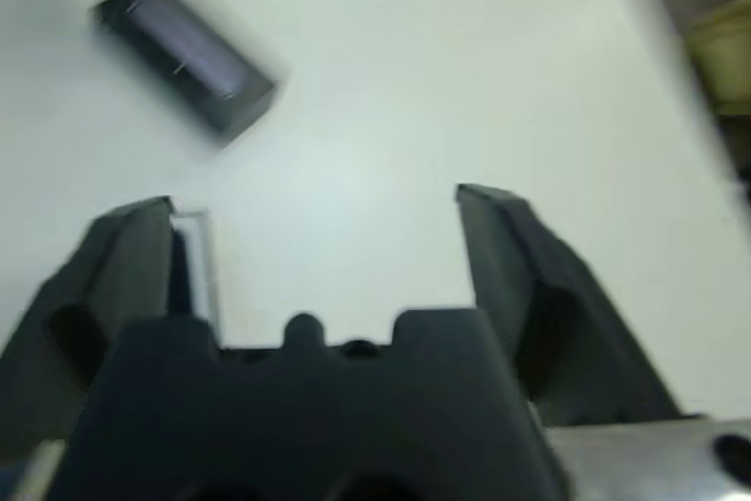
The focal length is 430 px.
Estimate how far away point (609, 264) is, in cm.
35.4
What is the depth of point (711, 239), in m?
0.417
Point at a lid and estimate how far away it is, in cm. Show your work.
Position in the image: (185, 61)
Opposite edges: (161, 79), (211, 27)
Apparent size = √((211 − 161)² + (79 − 27)²) = 72 px
Physical size ≈ 4.7 cm
Distance from the camera = focal length × physical size ÷ apparent size = 430 × 4.7 ÷ 72 = 28.1 cm
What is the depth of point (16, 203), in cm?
22.5
